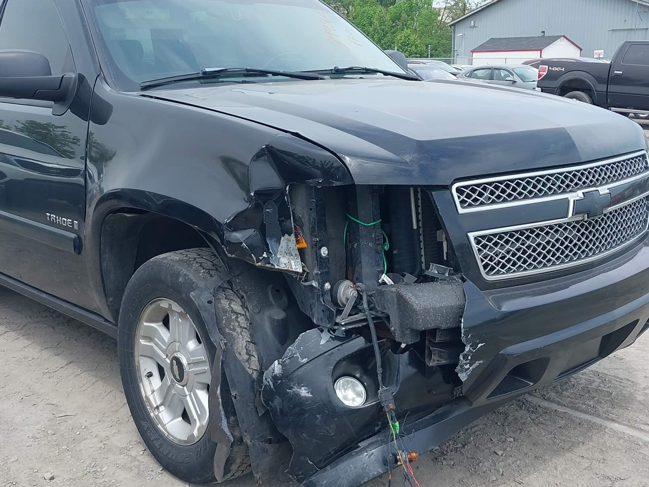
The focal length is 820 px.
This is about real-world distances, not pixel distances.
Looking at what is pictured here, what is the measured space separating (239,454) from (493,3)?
49597 millimetres

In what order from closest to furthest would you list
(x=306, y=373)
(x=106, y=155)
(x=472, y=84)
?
1. (x=306, y=373)
2. (x=106, y=155)
3. (x=472, y=84)

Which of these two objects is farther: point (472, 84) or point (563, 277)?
point (472, 84)

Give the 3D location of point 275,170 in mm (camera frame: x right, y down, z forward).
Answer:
(-157, -231, 2596)

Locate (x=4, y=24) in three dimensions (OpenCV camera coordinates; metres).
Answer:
(-1.67, -1.14, 4.16)

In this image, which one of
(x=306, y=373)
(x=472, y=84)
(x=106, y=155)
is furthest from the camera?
(x=472, y=84)

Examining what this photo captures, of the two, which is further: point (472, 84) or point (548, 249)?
point (472, 84)

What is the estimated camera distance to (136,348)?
3225mm

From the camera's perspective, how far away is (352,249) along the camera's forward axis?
8.87ft

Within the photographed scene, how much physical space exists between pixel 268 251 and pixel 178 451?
956mm

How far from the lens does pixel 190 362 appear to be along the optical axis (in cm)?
298

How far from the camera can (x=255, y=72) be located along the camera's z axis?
3668 mm

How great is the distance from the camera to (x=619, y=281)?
9.86 ft

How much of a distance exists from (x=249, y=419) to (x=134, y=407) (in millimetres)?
797

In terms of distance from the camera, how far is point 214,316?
9.14ft

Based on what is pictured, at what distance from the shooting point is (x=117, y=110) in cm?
324

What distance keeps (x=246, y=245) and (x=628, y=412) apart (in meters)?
2.11

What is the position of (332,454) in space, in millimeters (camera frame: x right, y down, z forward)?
(23, 684, 2692)

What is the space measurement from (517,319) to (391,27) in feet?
169

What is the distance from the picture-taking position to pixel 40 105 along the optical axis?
3.69 meters

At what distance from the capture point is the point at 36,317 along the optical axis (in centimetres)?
514

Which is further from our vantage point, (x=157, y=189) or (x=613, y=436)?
(x=613, y=436)

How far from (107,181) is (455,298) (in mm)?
1472
